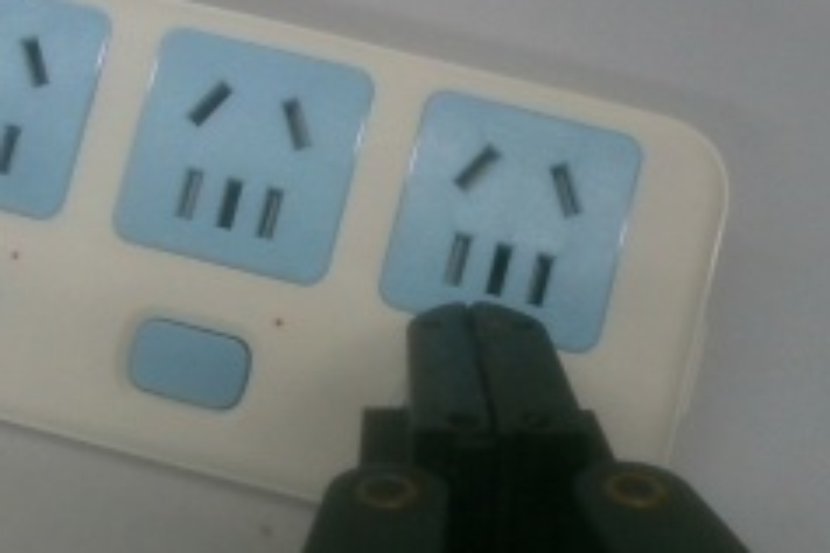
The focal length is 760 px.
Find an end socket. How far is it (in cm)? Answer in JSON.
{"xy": [509, 218], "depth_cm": 11.4}
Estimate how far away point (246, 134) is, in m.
0.115
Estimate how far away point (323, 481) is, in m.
0.114
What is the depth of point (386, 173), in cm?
11.5
